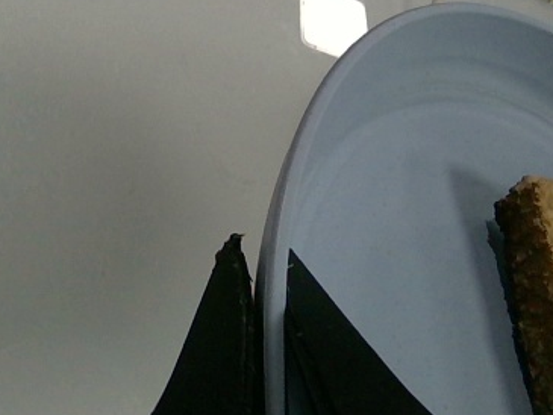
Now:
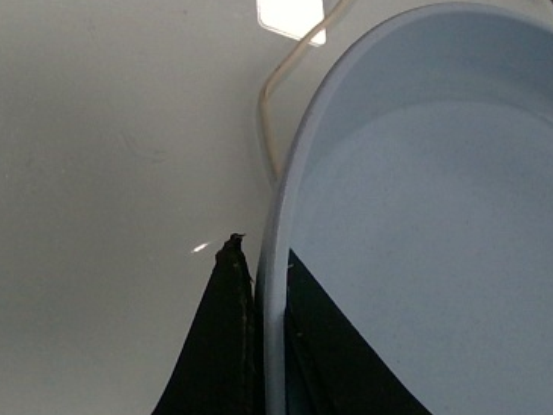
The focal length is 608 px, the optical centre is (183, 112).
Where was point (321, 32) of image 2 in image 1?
hidden
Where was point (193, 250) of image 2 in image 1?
hidden
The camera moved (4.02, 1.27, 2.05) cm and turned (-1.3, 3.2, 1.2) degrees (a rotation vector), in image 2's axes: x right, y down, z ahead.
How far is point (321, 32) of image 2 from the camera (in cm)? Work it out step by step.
Same point in image 1: hidden, so can't triangulate
Depth ≈ 57.0 cm
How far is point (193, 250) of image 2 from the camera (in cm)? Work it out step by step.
Same point in image 1: hidden, so can't triangulate
Depth ≈ 40.0 cm
